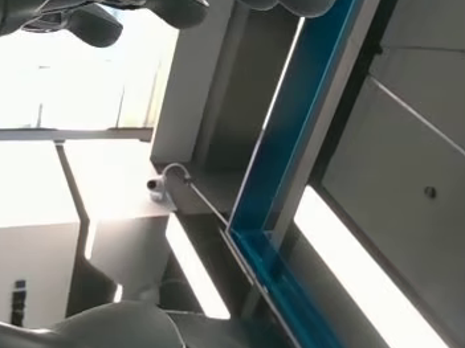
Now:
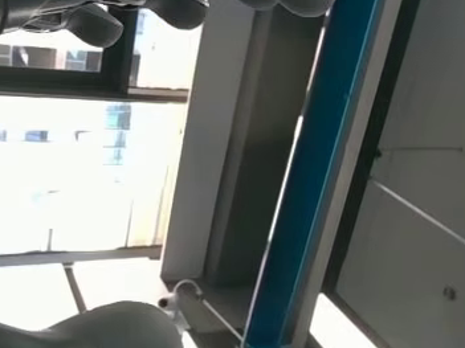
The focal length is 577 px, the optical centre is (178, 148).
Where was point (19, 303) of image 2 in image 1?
[10, 184]
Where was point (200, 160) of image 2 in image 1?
[197, 46]
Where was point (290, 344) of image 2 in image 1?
[273, 230]
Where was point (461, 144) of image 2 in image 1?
[464, 47]
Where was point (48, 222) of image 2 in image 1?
[39, 100]
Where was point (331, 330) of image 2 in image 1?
[314, 219]
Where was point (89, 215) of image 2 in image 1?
[81, 94]
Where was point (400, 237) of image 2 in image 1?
[390, 136]
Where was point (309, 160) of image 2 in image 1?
[307, 59]
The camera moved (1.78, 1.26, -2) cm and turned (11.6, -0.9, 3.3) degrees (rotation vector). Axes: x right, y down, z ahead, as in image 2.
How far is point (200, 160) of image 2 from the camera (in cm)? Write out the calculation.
Same point in image 1: (197, 46)
Lens distortion: small
Without the rotation = (197, 46) rotated by (-11.6, 0.9, -3.3) degrees = (203, 163)
Disparity in x = 203 - 200 = 3 px, too small to triangulate
Estimated depth ≈ 318.5 cm
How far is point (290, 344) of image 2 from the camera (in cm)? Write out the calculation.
Same point in image 1: (273, 230)
Lens distortion: small
Without the rotation = (273, 230) rotated by (-11.6, 0.9, -3.3) degrees = (296, 348)
Disparity in x = 296 - 290 = 6 px, too small to triangulate
Estimated depth ≈ 230.4 cm
